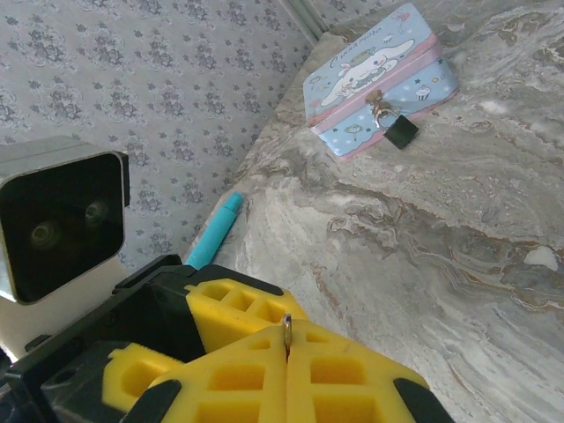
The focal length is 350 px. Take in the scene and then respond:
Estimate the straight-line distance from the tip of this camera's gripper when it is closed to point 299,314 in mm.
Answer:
37

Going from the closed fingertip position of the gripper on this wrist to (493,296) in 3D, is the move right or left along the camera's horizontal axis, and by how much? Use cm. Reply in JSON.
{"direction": "right", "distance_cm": 16.6}

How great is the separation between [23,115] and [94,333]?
0.540 metres

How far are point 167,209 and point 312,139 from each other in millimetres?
310

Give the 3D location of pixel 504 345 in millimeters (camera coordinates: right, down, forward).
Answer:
(162, 98, 250)

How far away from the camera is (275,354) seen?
0.241 ft

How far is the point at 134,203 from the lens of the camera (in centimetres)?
62.5

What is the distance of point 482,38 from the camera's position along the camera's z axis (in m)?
0.426

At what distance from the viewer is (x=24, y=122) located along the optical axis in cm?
51.2

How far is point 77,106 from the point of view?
0.550 meters

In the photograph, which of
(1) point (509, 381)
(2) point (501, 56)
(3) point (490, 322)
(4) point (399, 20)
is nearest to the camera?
(1) point (509, 381)

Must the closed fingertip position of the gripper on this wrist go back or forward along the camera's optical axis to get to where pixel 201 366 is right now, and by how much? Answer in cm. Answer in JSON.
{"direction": "back", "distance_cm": 2.4}

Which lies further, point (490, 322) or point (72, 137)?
point (72, 137)

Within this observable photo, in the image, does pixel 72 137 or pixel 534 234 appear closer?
pixel 534 234

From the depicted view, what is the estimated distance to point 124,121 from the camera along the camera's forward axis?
595 millimetres

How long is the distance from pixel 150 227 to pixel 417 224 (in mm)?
489

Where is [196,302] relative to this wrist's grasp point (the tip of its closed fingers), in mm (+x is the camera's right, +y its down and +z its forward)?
(-34, 0, 39)

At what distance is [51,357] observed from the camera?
10.7 centimetres

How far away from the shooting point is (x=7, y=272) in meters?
0.100

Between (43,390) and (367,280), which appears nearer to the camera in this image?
(43,390)

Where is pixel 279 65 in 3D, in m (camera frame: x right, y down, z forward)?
(-0.008, -0.326, 0.764)

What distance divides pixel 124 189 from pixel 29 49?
0.540 meters

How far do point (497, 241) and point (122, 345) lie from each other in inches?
11.66

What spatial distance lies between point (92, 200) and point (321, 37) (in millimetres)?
752

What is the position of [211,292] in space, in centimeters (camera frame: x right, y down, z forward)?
(-3.0, 3.3, 14.1)

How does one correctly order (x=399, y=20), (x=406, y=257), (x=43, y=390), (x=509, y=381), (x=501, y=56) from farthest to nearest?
(x=399, y=20) → (x=501, y=56) → (x=406, y=257) → (x=509, y=381) → (x=43, y=390)

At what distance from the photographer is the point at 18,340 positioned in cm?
12.5
